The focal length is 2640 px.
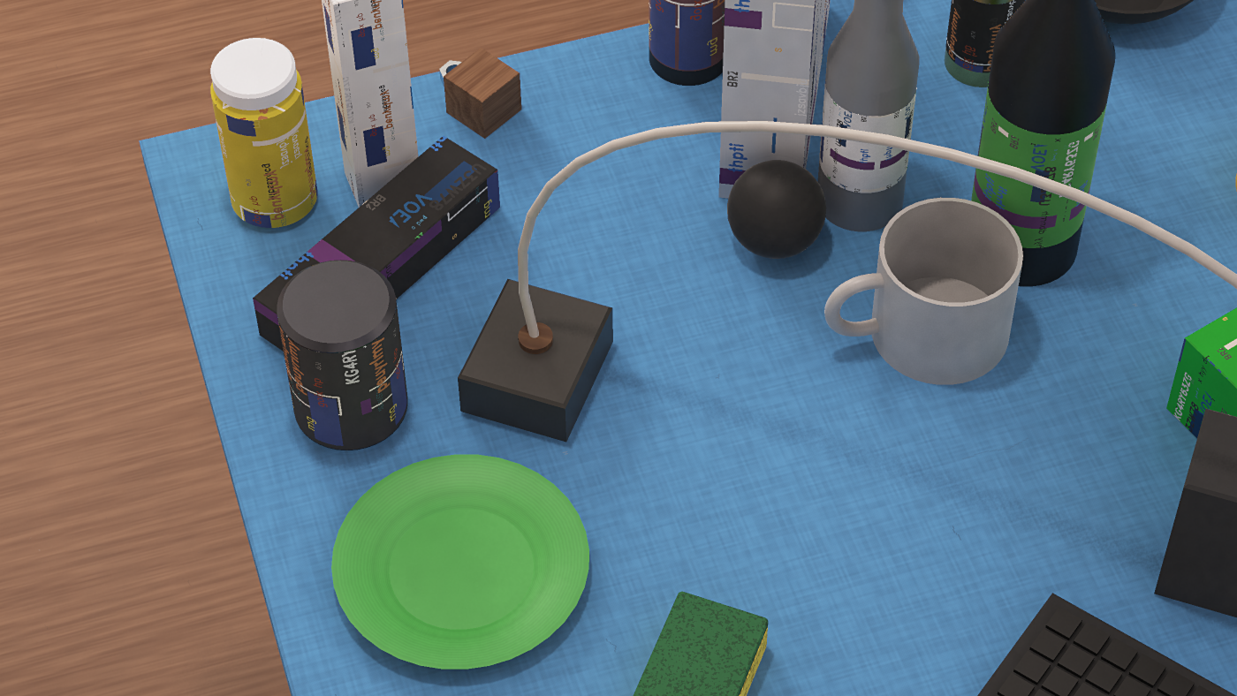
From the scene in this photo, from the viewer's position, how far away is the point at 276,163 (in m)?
1.759

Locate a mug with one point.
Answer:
(943, 269)

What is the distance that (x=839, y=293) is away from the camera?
1.692 m

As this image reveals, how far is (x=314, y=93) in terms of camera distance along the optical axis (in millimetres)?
2986

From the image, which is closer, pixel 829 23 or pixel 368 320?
pixel 368 320

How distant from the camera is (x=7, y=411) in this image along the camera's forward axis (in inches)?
106.72

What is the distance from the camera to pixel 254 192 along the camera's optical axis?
1.781 meters

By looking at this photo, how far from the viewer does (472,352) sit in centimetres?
169.6

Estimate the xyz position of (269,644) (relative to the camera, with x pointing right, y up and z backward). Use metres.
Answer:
(-0.335, -0.285, -2.534)

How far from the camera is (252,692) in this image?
250.2cm

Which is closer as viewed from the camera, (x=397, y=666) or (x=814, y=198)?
(x=397, y=666)

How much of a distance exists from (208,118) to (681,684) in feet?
5.126

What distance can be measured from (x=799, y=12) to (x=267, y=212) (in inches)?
15.42

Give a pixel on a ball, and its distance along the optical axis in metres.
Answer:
(777, 209), 1.744 metres

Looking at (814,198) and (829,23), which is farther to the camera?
(829,23)

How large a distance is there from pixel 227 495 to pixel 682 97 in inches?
36.65

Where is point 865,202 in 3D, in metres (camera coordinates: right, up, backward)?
(0.167, 0.098, -1.785)

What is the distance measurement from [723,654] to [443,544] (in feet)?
0.651

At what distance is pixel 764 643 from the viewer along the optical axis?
1.591 meters
